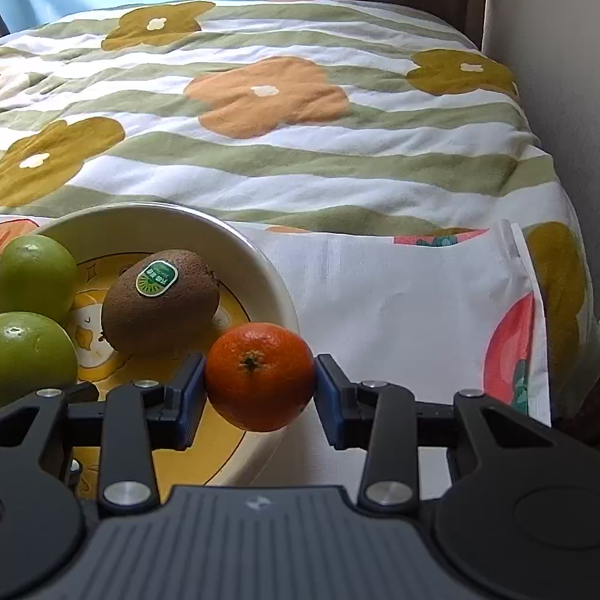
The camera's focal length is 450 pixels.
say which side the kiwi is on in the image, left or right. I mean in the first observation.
Left
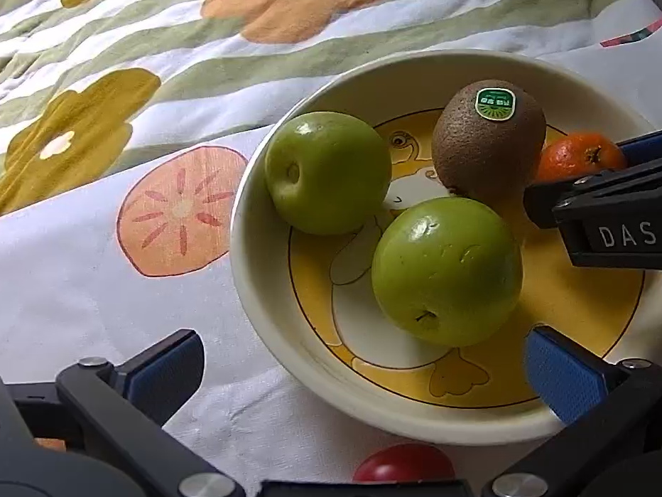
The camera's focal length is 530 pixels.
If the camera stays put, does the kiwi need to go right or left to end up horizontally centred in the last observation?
Left
